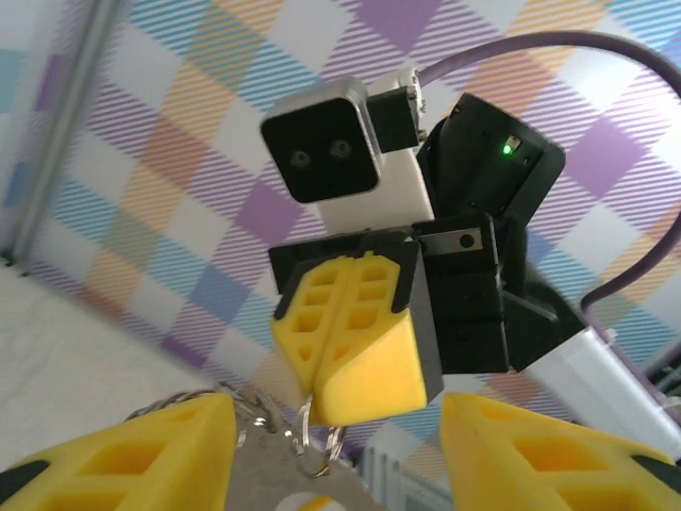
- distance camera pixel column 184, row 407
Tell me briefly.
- The distance between the lens and pixel column 184, row 407 is 8.3 cm.
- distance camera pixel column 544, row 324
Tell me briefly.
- The distance between the lens and pixel column 544, row 324 is 24.8 cm.
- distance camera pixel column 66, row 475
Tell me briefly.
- The distance between the lens and pixel column 66, row 475 is 6.0 cm.
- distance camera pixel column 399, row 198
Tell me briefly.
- The distance between the lens and pixel column 399, row 198 is 18.5 cm.
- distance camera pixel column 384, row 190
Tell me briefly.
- The distance between the lens and pixel column 384, row 190 is 18.3 cm.
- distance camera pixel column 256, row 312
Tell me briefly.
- The distance between the lens and pixel column 256, row 312 is 74.3 cm.
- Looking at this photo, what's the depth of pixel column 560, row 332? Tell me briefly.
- Along the camera's viewing axis, pixel column 560, row 332 is 25.5 cm out.
